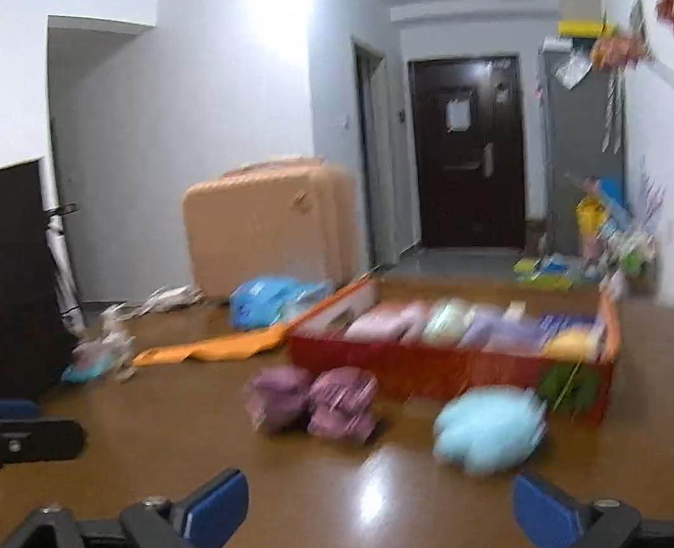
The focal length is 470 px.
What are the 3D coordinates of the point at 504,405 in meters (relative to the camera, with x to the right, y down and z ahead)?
(0.133, 0.102, 0.350)

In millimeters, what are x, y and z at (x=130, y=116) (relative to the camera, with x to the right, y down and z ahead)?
(-1733, -1383, 3596)

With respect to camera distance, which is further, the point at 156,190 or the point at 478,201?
the point at 478,201

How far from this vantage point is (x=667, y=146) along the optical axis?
1.647 metres

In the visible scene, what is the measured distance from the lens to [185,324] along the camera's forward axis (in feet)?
2.647

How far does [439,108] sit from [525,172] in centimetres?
111.9

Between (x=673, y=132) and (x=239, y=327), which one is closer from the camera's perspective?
(x=239, y=327)

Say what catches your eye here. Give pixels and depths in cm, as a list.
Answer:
- box [448,361]: 40.2 cm
- pink bundles [343,404]: 39.6 cm
- blue toy [487,428]: 33.1 cm

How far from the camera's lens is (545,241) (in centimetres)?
312.7

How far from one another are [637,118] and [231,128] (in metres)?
2.608

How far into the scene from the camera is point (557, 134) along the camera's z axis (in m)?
2.824

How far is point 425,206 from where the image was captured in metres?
5.038

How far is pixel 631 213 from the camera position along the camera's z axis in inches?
95.52

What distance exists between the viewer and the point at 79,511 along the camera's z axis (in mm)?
321

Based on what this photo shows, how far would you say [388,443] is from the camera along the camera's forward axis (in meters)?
0.383

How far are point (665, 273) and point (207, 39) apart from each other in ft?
10.786

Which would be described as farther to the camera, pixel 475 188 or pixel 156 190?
pixel 475 188

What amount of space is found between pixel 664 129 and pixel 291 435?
6.871 ft
